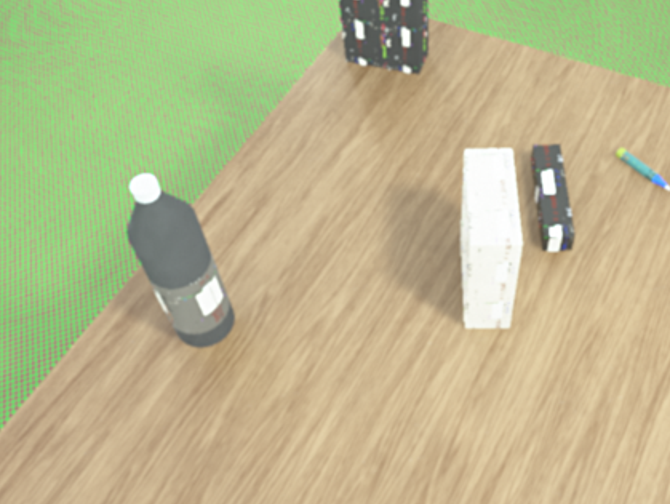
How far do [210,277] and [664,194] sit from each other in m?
0.713

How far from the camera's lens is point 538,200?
1208mm

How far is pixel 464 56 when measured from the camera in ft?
4.744

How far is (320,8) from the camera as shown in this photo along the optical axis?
259.0 cm

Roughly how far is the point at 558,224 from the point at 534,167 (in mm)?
123

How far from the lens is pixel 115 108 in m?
2.403

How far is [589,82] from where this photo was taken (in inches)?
54.15

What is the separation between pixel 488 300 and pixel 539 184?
0.829 ft

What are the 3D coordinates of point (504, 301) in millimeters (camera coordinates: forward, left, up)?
(1052, -228, -66)

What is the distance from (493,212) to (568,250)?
25.2 centimetres

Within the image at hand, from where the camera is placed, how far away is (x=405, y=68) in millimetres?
1428

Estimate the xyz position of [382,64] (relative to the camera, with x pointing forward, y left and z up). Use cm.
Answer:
(144.1, -8.9, 34.5)

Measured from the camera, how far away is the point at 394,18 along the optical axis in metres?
1.345

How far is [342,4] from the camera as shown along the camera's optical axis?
136.0cm

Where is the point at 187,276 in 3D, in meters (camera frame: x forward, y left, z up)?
(1.002, 0.186, -0.030)

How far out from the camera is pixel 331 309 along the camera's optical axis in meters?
1.156

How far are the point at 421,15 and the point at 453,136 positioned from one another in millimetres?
218

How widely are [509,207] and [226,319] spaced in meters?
0.428
